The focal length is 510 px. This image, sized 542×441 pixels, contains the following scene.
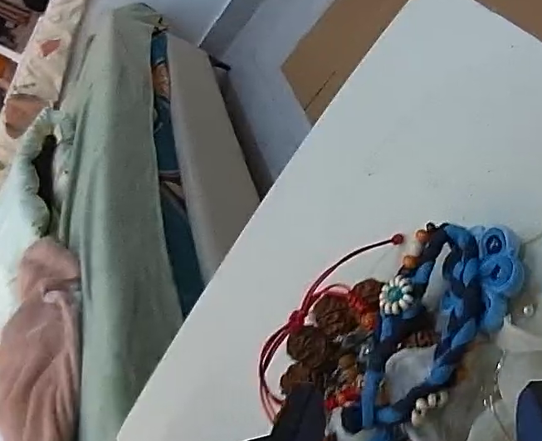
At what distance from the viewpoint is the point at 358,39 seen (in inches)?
43.55

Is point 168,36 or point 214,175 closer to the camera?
point 214,175

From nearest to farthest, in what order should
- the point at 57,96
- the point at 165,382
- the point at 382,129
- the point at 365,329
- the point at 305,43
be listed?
1. the point at 365,329
2. the point at 382,129
3. the point at 165,382
4. the point at 305,43
5. the point at 57,96

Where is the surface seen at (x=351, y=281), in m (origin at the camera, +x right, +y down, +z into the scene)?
(0.036, 0.027, 0.228)

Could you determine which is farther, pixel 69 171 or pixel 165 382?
pixel 69 171

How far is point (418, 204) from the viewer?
0.675ft

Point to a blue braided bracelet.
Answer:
(449,325)

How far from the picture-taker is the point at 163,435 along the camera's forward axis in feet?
1.16

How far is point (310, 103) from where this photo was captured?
1186mm

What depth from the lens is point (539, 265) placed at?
15.0cm

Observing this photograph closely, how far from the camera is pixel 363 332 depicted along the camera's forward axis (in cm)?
18.5

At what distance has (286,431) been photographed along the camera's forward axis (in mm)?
97

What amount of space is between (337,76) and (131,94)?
0.46m

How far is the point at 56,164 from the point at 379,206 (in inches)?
36.21

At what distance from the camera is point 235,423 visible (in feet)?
0.92

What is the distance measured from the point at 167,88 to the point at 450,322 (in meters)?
1.17

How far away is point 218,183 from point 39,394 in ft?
1.70

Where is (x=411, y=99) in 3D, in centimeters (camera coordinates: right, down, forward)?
(6.3, -5.7, 22.7)
